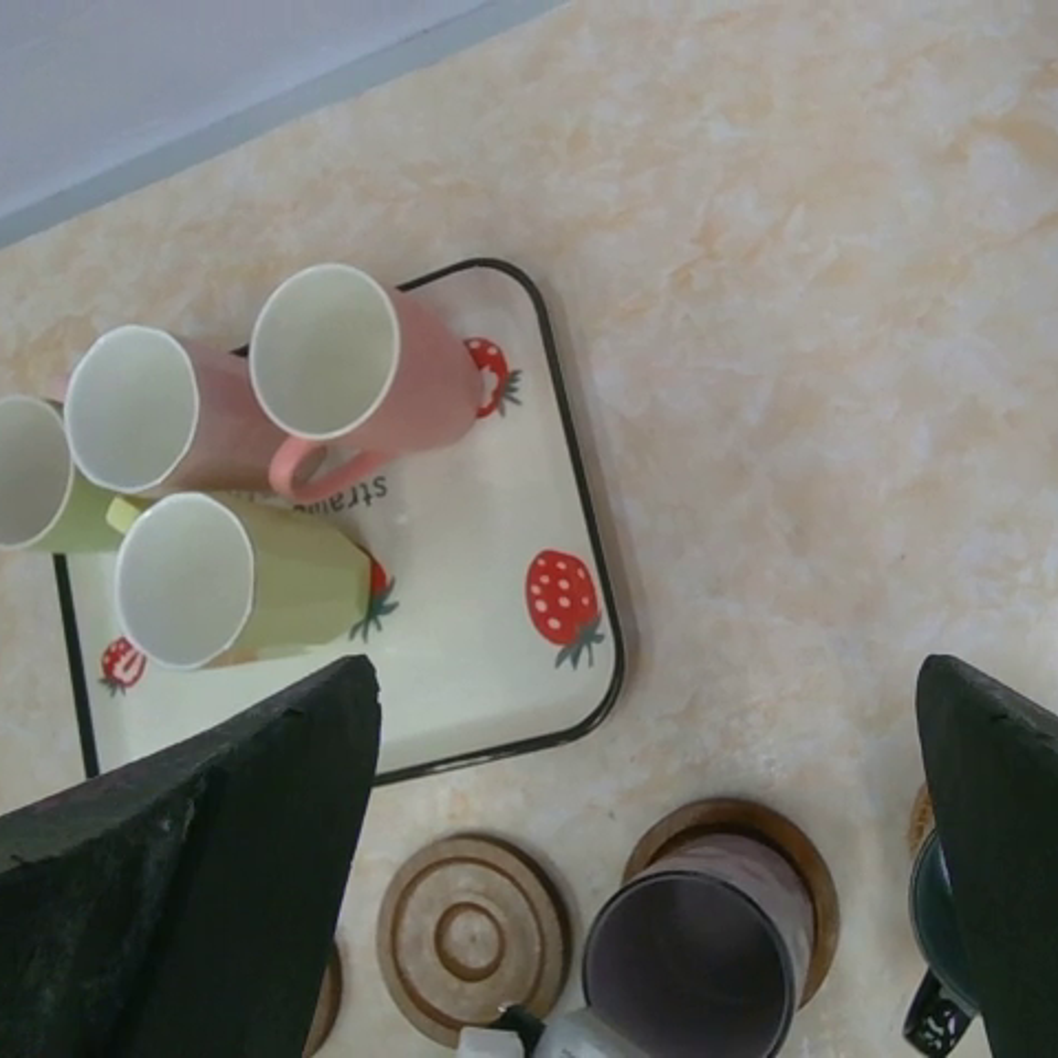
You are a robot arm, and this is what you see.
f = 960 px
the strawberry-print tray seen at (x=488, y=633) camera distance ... 52.0 centimetres.
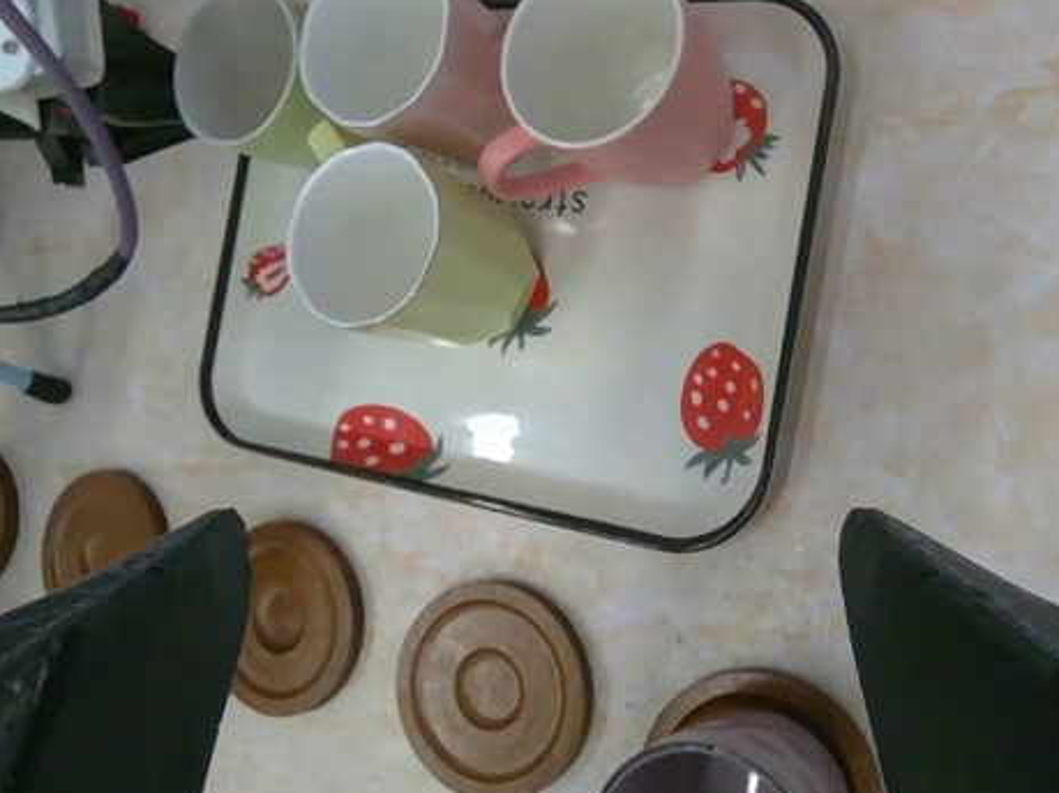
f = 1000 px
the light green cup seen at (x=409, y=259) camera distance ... 43.9 centimetres.
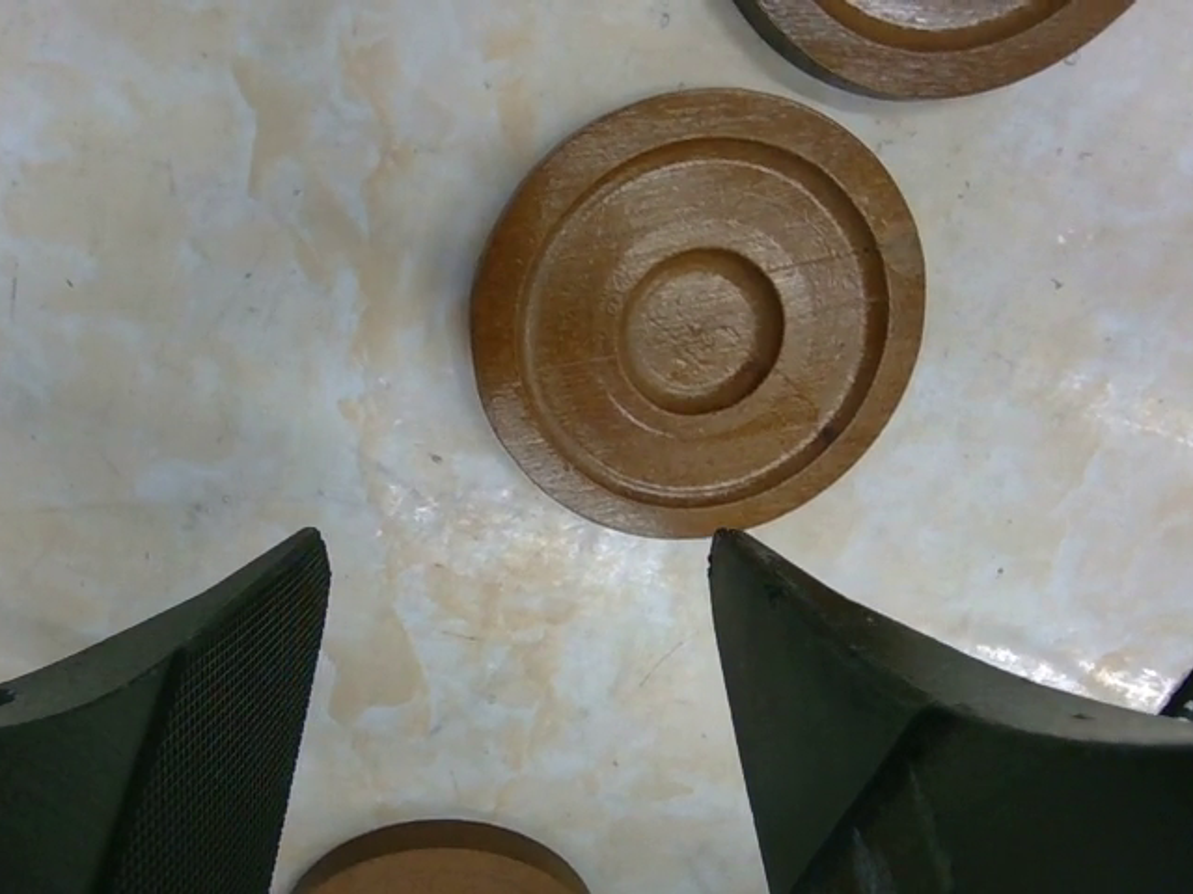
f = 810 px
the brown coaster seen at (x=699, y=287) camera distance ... 19.7 centimetres.
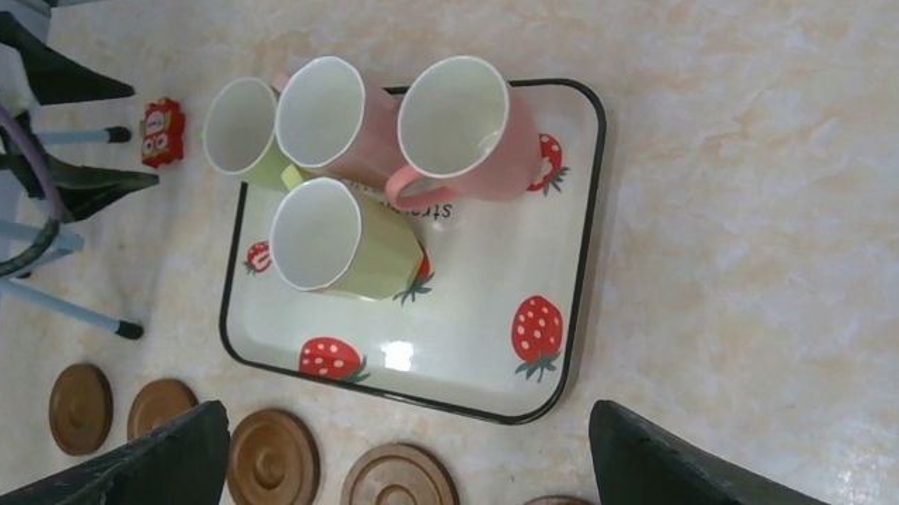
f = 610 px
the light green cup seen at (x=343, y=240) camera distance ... 43.4 centimetres.
